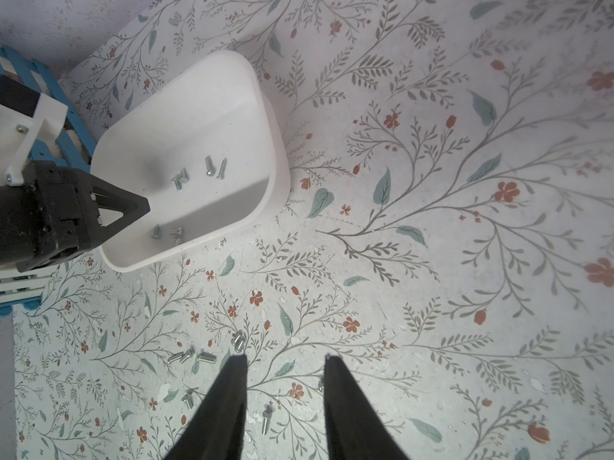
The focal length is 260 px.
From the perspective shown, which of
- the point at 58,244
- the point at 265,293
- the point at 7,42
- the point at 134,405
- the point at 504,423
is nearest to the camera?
the point at 58,244

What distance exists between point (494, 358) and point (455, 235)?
9.2 centimetres

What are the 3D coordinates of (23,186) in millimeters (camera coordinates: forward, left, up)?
(186, 229, 33)

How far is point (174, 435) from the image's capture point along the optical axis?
0.320 meters

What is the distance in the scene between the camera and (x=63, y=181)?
0.630 ft

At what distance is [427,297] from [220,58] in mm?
278

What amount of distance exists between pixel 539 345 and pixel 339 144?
219 mm

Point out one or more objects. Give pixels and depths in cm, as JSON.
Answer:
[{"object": "desktop", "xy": [437, 239], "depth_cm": 23.3}]

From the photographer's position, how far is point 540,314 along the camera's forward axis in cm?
20.9

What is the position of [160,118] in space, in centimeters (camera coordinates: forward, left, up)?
(29.0, 17.5, 12.4)

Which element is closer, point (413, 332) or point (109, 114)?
point (413, 332)

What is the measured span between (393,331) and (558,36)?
25.0 cm

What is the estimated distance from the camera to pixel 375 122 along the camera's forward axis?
0.253 meters

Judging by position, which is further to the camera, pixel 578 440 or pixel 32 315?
pixel 32 315

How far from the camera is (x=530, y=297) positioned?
0.212 m

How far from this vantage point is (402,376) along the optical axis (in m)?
0.238

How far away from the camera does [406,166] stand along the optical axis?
0.243 m

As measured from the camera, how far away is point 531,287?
0.212m
